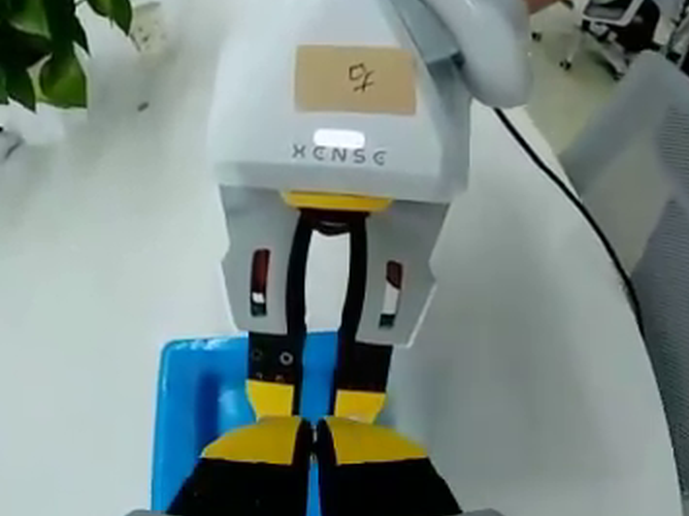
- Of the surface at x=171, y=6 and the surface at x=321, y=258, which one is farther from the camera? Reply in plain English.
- The surface at x=171, y=6 is further.
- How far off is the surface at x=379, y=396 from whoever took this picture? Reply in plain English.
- Around 167 millimeters.
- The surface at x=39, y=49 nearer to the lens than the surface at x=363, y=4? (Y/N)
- N
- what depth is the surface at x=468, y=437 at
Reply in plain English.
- It's roughly 253 millimeters from the lens.
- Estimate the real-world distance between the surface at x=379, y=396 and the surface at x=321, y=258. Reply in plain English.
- 183 millimeters
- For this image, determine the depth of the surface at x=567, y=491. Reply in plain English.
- About 222 millimeters from the camera.
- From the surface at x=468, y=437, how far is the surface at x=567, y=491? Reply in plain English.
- I'd say 90 millimeters.
